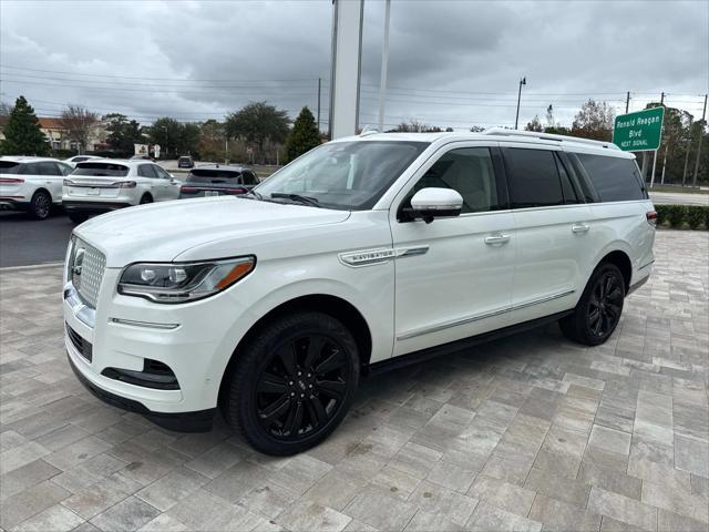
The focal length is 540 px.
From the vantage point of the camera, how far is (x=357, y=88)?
10180 millimetres

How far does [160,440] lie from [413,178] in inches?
87.3

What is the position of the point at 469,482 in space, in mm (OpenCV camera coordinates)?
(606, 1146, 2834)

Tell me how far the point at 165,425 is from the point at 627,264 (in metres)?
4.58

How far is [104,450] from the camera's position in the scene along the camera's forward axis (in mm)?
3061

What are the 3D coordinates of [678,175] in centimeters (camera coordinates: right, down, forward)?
(4751, -1324, 7856)

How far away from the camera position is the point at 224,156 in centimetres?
7606

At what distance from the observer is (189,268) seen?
98.7 inches

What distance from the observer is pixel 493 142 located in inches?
159

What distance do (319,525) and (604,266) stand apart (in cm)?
376

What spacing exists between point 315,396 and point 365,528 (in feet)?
2.61

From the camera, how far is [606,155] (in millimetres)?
5160

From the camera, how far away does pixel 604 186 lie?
16.6 feet

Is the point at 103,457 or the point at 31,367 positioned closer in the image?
the point at 103,457

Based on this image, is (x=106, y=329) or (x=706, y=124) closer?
(x=106, y=329)

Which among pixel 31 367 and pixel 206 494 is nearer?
pixel 206 494

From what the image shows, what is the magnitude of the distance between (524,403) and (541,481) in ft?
3.24

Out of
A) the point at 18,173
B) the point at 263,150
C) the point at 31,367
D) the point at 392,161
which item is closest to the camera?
the point at 392,161

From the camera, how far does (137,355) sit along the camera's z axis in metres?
2.54

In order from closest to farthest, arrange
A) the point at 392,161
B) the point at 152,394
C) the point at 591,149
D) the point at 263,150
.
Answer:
1. the point at 152,394
2. the point at 392,161
3. the point at 591,149
4. the point at 263,150

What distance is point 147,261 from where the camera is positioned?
8.32 ft

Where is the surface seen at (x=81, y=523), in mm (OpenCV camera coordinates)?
(-1242, 1172, 2438)

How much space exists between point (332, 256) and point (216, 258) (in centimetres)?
67
